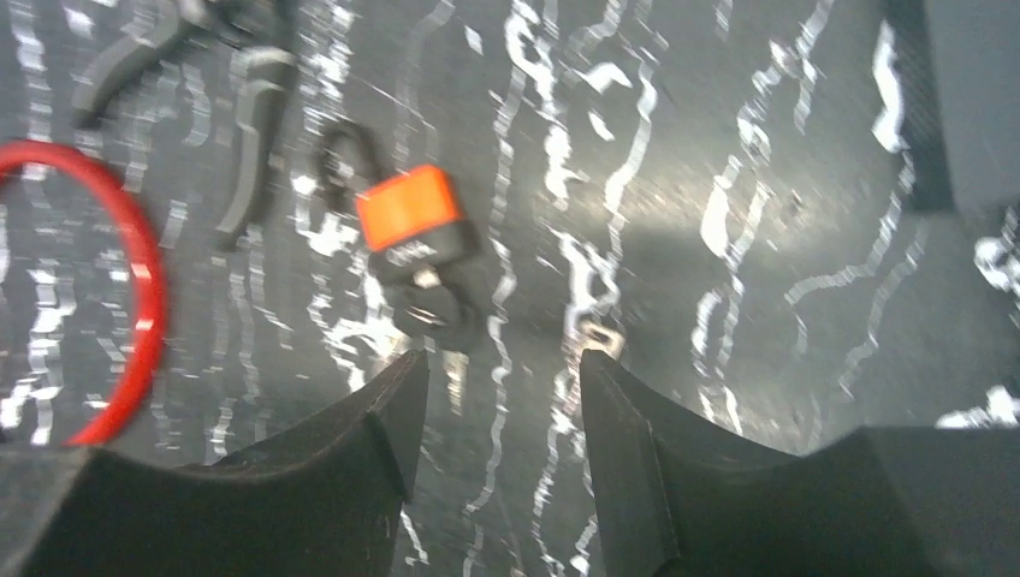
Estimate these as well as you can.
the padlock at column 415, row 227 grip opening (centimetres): 4
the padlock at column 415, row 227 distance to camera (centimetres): 22
